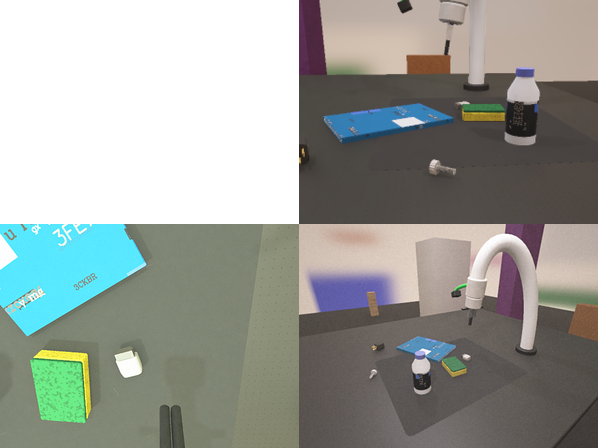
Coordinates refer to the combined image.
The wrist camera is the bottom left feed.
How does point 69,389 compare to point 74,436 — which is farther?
point 74,436

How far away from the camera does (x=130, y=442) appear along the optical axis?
32.8 cm

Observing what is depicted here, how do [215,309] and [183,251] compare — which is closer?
[183,251]

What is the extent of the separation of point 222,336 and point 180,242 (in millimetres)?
113

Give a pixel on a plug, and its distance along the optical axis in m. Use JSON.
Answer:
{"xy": [128, 361], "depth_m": 0.252}

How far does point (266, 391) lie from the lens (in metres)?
0.280

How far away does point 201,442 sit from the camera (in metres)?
0.321

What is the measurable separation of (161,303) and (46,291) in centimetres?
12.1

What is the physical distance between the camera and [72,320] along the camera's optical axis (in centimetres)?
25.2

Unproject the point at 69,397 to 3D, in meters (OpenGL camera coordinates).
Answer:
(-0.096, -0.074, -0.264)

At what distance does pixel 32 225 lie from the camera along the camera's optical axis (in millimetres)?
204

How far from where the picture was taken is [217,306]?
0.238 meters

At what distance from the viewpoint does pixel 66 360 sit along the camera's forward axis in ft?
0.825

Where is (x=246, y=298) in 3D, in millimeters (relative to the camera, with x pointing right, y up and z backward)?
(103, 40, -233)

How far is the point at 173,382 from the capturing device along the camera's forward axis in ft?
0.921

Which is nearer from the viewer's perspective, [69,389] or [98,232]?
[98,232]

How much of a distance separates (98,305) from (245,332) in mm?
168

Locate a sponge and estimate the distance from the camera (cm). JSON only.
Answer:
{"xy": [62, 385], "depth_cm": 25.8}

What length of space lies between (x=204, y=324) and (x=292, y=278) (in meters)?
0.099
